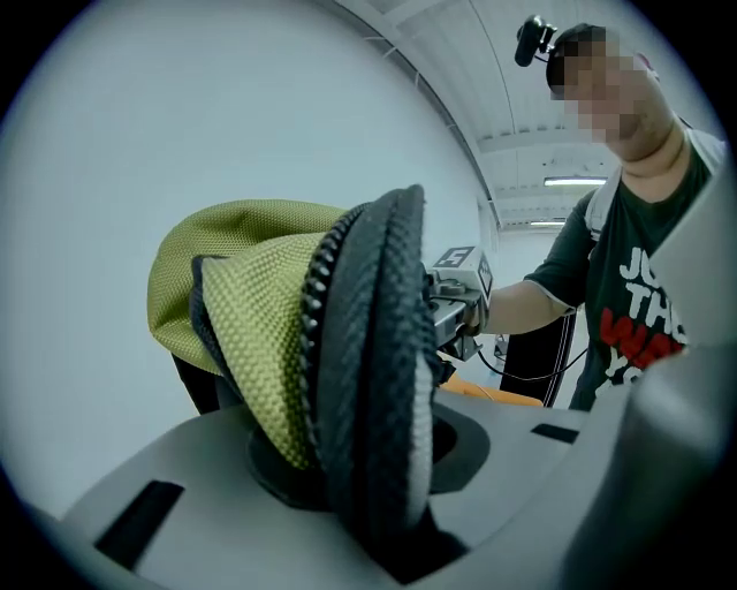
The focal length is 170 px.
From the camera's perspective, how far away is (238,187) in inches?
11.82

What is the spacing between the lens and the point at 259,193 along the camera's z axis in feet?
1.105

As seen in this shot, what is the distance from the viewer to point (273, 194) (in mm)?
361

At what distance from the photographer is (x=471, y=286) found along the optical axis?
0.209 m
